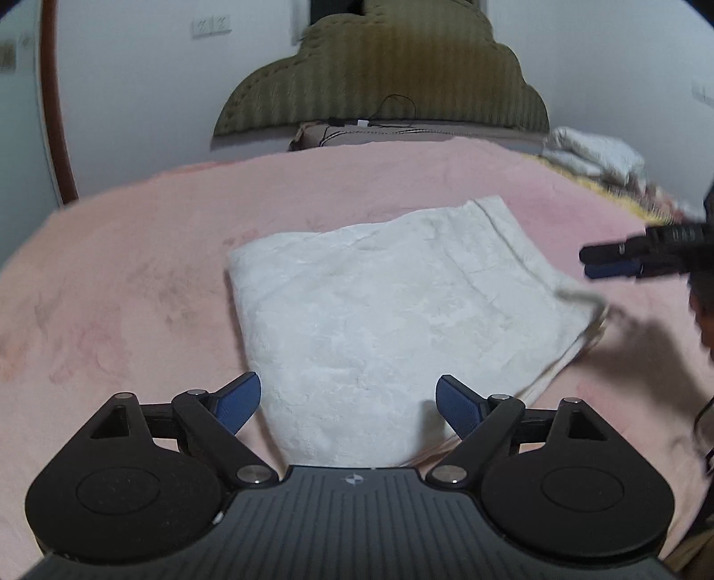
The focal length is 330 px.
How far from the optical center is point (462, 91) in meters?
1.452

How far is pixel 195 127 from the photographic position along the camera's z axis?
1.183 meters

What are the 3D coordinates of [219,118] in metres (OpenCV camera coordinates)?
(-0.570, -0.769, 1.185)

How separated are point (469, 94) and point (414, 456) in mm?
1872

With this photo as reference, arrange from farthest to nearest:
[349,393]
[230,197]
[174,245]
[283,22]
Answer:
[283,22]
[230,197]
[174,245]
[349,393]

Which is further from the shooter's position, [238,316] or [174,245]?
[174,245]

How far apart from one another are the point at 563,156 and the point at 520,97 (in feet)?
3.441

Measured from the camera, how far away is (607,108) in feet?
4.386

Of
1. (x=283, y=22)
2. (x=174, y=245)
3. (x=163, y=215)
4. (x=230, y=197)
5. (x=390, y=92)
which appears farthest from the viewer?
(x=390, y=92)

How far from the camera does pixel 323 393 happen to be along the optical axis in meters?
0.179

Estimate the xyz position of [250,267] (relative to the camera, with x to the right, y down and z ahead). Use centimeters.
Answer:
(-8.5, -2.6, 26.5)

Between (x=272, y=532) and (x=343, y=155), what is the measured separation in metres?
0.702

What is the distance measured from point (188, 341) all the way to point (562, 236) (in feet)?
1.596

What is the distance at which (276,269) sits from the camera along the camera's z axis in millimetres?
262

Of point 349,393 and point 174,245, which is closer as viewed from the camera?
point 349,393

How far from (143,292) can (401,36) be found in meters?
1.603

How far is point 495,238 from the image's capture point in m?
0.308

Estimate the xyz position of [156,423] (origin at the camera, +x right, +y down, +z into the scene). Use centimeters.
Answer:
(-5.9, 3.8, 8.2)

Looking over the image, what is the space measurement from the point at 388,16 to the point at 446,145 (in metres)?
0.980

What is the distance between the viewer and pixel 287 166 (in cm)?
60.0

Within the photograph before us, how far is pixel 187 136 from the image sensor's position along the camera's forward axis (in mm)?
1189

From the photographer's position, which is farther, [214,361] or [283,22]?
[283,22]

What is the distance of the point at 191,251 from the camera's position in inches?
13.88
